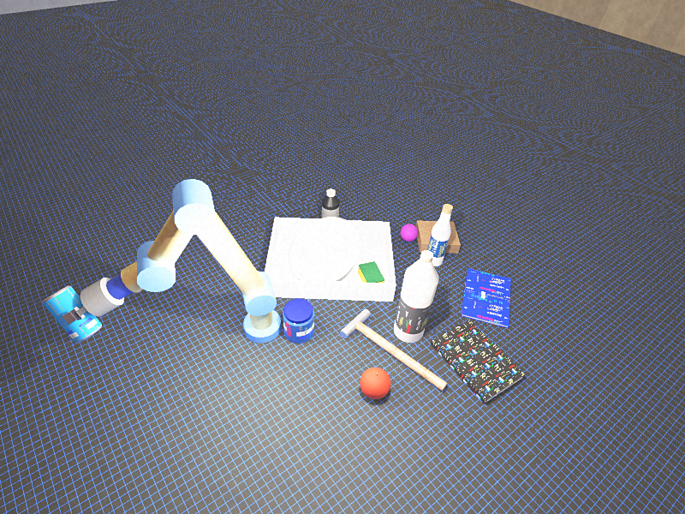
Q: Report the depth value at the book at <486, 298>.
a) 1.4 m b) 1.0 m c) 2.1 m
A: a
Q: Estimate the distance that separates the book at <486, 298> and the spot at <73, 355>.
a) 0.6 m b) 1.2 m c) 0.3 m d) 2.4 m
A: b
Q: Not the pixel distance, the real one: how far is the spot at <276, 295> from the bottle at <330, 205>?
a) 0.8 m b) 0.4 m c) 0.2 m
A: b
